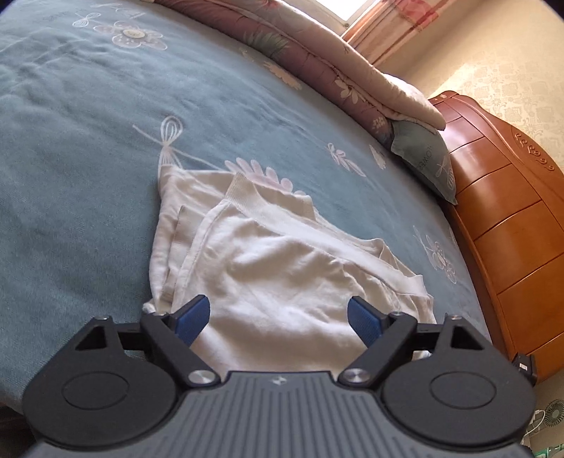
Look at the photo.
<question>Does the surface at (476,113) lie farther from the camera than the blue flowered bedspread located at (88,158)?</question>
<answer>yes</answer>
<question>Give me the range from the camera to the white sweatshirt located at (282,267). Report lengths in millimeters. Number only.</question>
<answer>240</answer>
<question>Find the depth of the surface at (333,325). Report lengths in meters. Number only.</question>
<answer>0.236</answer>
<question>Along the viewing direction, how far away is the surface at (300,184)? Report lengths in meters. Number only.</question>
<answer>0.378</answer>
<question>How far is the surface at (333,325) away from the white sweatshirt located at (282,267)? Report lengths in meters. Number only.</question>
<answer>0.074</answer>
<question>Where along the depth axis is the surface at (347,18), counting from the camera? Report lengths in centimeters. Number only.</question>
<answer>178.5</answer>
